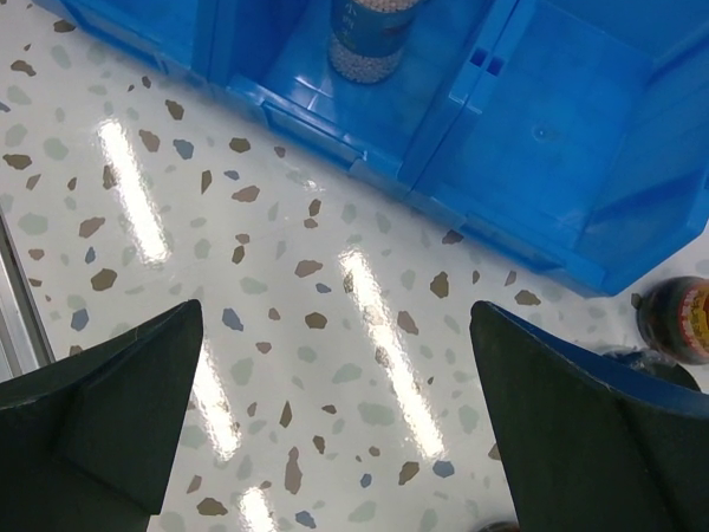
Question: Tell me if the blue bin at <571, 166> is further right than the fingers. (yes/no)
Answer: Yes

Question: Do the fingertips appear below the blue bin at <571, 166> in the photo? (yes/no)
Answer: Yes

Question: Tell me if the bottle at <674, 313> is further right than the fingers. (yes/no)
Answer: Yes

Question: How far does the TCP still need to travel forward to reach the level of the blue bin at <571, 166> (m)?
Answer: 0.213 m

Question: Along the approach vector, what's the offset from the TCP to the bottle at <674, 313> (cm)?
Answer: 9.4 cm

